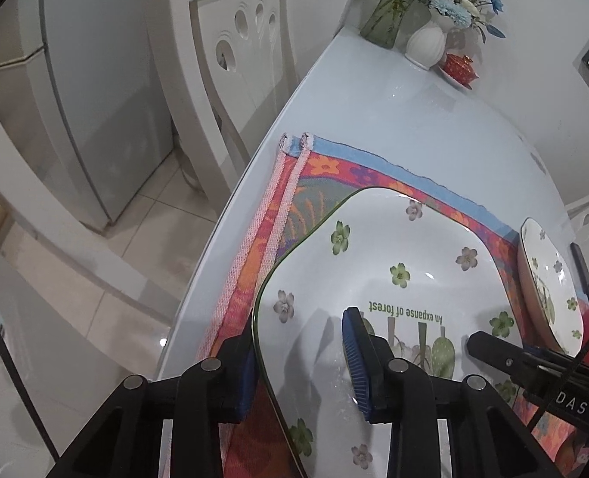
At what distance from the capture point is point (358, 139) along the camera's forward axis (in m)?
0.247

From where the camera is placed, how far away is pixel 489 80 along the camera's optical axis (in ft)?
1.737

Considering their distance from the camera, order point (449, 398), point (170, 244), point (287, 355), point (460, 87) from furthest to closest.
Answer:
point (170, 244)
point (460, 87)
point (287, 355)
point (449, 398)

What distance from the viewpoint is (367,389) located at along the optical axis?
68 mm

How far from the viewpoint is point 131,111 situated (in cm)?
68.5

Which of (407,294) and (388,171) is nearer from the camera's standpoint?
(407,294)

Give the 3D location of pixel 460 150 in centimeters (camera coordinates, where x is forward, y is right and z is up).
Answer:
(31.6, 24.0, 13.2)

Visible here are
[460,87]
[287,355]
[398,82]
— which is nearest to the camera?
[287,355]

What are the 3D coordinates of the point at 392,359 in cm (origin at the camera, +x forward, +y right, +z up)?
(7.6, 3.2, -3.9)

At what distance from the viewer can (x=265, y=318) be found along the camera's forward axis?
102 millimetres

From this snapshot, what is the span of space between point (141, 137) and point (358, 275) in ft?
3.209

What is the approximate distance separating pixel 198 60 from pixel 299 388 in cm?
27.4

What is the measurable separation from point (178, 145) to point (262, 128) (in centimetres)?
80.5

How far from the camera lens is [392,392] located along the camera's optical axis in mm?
65

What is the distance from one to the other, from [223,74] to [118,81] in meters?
0.609

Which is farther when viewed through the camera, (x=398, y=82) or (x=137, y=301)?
(x=398, y=82)

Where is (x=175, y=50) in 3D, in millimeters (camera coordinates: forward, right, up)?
(158, -97, 152)

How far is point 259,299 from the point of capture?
0.342 ft

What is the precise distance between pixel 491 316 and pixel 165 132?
1.149m

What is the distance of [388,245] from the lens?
0.525 feet

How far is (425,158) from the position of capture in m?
0.270

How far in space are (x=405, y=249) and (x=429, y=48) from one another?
61.2 cm
